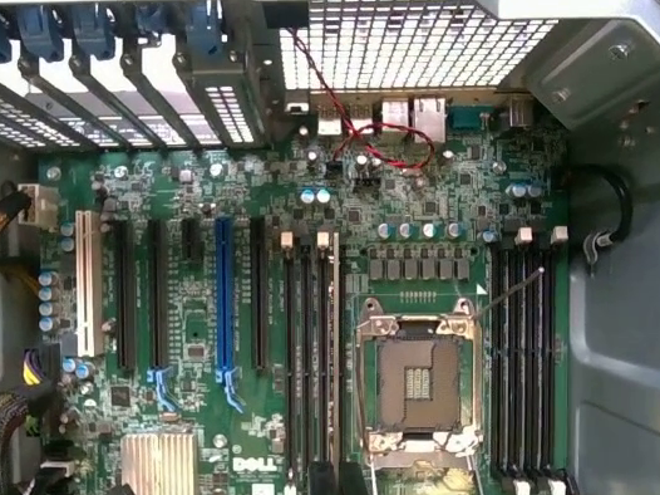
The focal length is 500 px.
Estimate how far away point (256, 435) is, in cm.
30.4
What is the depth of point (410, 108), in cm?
27.2
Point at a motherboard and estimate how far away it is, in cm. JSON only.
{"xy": [260, 314], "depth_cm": 29.8}
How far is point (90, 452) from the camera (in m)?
0.306
